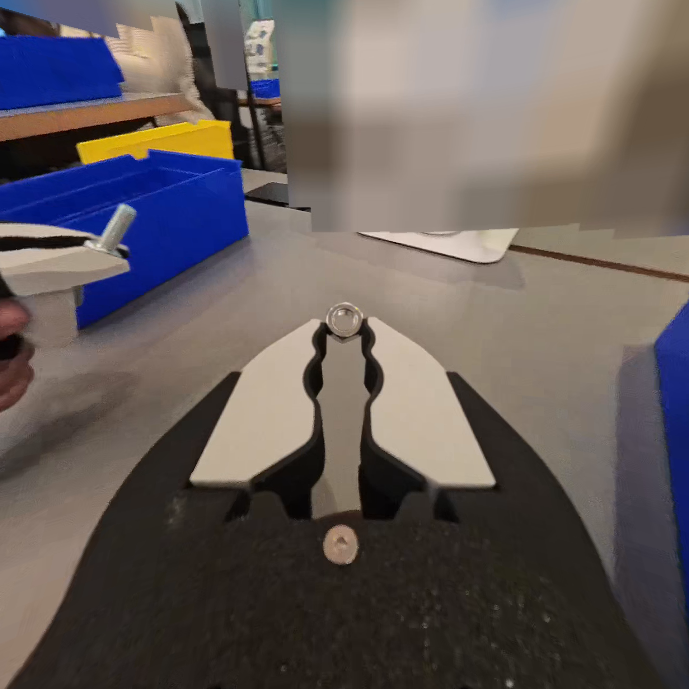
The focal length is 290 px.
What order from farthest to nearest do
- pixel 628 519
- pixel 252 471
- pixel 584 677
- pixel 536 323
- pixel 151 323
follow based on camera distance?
1. pixel 151 323
2. pixel 536 323
3. pixel 628 519
4. pixel 252 471
5. pixel 584 677

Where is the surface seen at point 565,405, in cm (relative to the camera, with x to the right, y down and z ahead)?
(17.4, 4.8, 22.7)

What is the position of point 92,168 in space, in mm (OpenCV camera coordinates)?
(-369, -258, 424)

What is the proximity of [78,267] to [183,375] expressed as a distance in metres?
0.123

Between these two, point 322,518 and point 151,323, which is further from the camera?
point 151,323

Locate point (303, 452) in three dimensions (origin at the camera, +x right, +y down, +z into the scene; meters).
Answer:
(-0.010, 0.026, 0.069)

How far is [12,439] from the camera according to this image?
22.5cm

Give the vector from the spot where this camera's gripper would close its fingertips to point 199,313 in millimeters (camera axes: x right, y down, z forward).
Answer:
(-165, -26, 187)

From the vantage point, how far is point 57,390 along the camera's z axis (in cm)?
25.8

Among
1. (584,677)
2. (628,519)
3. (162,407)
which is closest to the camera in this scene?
(584,677)

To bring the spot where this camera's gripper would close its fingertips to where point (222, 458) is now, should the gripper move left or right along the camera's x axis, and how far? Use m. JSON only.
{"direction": "left", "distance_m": 0.028}

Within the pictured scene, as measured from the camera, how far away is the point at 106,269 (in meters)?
0.177

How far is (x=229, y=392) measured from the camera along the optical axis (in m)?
0.086

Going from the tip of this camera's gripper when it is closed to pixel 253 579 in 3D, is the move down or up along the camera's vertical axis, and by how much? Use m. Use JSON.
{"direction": "down", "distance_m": 0.046}

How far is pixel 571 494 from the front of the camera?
0.181 m

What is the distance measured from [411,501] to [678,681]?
0.188 metres

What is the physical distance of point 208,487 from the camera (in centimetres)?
6.2

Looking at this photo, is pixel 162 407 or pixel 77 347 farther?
pixel 77 347

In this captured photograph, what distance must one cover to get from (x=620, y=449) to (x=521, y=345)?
0.349 feet

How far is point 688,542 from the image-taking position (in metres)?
0.154

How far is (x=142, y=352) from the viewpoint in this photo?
28.8cm

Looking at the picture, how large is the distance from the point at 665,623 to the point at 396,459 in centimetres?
19.2

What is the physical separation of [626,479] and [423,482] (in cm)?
21.4

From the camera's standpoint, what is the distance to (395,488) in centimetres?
7.0

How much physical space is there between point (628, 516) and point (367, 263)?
33.9cm

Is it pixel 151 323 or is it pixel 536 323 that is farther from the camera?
pixel 151 323

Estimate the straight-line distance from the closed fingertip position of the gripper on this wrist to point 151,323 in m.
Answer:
0.278
